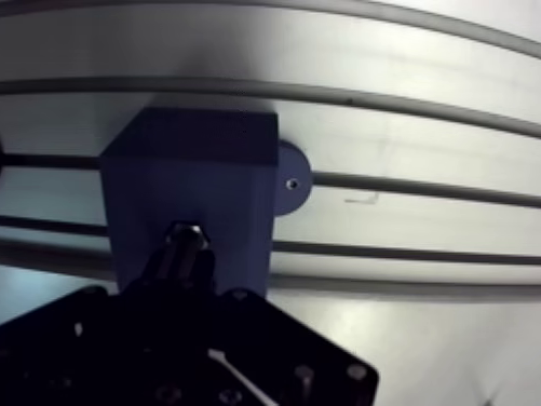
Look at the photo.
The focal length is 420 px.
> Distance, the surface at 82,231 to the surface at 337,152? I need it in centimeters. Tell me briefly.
Approximately 17.7 cm.
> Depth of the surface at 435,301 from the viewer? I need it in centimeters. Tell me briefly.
27.5 cm.
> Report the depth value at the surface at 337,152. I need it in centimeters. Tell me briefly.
23.2 cm or so.
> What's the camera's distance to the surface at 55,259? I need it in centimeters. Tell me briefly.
27.0 cm, roughly.
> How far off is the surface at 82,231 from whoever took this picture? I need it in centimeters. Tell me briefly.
About 26.4 cm from the camera.
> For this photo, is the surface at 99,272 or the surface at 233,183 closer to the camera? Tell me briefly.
Going with the surface at 233,183.
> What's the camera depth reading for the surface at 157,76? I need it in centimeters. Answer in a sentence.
The surface at 157,76 sits about 21.0 cm away.
